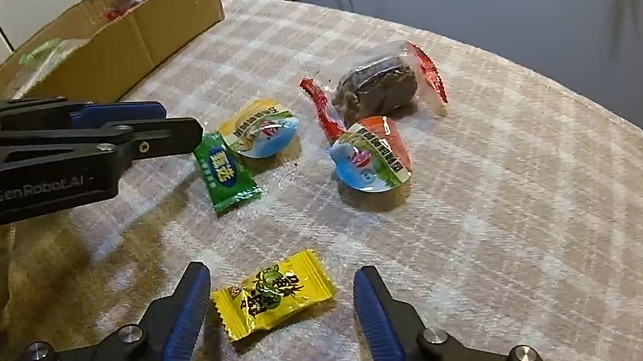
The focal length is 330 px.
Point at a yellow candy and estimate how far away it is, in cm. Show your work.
Pixel: (274, 295)
Endpoints: (221, 320), (326, 272)
Span in pixels = √((326 − 221)² + (320 − 272)²) = 115 px
Physical span ≈ 4.7 cm
Distance from the camera = focal length × physical span / span in pixels = 330 × 4.7 / 115 = 13.5 cm
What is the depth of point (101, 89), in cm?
22.3
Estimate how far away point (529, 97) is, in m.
0.173
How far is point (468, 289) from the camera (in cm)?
12.0
